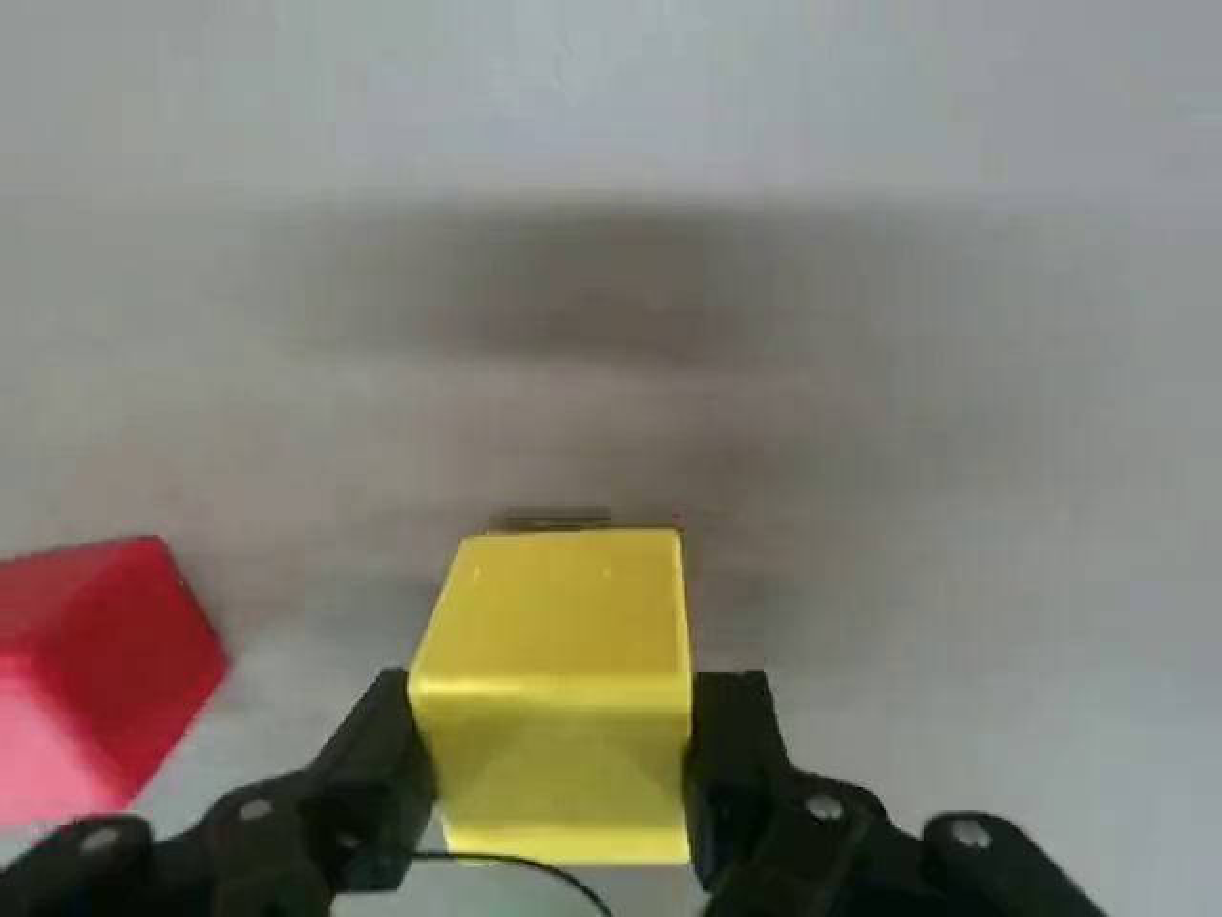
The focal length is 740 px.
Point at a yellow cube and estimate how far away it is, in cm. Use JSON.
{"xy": [548, 682], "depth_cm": 11.8}
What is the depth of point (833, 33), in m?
0.14
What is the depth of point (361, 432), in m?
0.18
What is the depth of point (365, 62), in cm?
14.4
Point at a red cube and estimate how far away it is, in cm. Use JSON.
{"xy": [111, 658], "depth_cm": 17.3}
